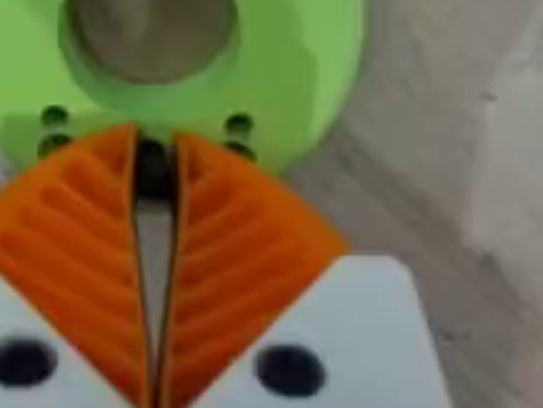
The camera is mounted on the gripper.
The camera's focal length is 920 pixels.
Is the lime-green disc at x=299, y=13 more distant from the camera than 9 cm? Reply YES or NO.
YES
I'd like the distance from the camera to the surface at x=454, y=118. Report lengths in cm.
22.2
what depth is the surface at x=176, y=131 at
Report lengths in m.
0.187
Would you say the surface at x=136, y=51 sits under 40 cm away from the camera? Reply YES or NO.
YES
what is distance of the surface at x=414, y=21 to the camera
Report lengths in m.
0.209
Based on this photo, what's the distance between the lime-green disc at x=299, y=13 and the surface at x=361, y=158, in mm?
41
